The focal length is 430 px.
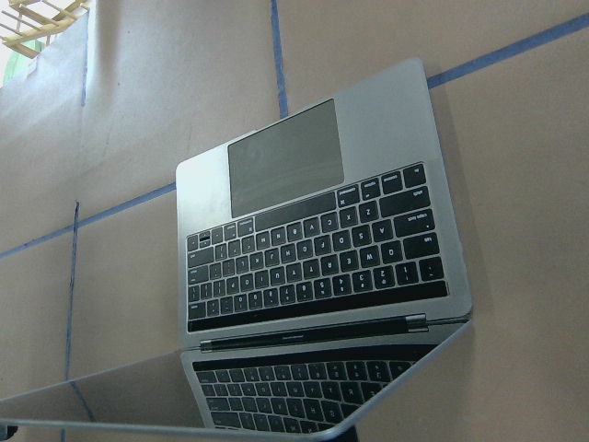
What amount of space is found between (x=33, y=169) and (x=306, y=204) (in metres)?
0.616

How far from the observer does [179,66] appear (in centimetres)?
56.3

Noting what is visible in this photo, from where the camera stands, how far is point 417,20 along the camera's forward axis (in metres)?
0.371

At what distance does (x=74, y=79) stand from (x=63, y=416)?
657mm

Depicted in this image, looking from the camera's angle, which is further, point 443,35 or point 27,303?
point 27,303

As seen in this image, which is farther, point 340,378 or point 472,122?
point 472,122

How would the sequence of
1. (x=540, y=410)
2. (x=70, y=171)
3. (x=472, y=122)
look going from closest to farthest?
1. (x=540, y=410)
2. (x=472, y=122)
3. (x=70, y=171)

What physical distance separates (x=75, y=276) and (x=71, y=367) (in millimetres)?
125

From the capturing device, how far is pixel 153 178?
0.551 metres

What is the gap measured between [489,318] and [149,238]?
0.399 m

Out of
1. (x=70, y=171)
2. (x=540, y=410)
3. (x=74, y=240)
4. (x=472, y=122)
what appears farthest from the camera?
(x=70, y=171)

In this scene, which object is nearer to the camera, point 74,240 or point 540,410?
point 540,410

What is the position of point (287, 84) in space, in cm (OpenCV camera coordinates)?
(-0.8, -14.2, 44.5)

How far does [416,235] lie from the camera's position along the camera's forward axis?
0.327m

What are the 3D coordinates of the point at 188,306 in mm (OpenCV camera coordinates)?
(-116, 93, 458)

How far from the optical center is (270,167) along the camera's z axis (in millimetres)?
428

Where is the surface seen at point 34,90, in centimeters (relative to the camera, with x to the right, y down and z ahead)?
(-51.2, -25.3, 83.1)

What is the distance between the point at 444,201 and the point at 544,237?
6.9 centimetres

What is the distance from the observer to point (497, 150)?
0.312m

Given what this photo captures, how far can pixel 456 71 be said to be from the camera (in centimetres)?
34.1

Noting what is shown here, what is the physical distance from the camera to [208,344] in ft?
1.413

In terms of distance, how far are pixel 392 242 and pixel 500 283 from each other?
8.1 cm

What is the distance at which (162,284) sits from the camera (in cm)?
50.1
